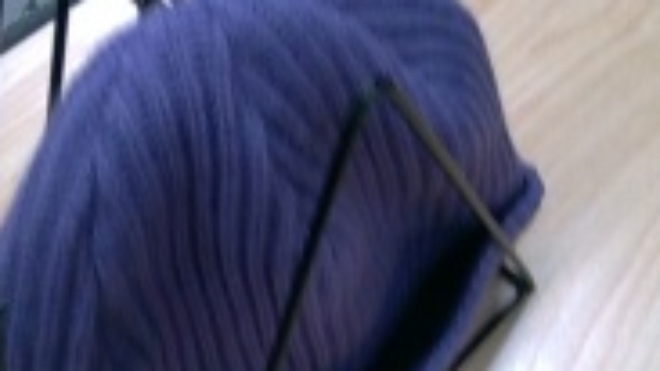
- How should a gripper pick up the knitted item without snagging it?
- Pinch a fold of the fabric gently and lift slowly, keeping it clear of the thin dark frame.
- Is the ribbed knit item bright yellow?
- No, the ribbed knit item is purple-blue.
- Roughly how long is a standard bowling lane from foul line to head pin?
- About 18 metres (60 feet)
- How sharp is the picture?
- Blurry and low resolution
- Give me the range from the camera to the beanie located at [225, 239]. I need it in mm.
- The camera is 168mm from the beanie located at [225, 239].
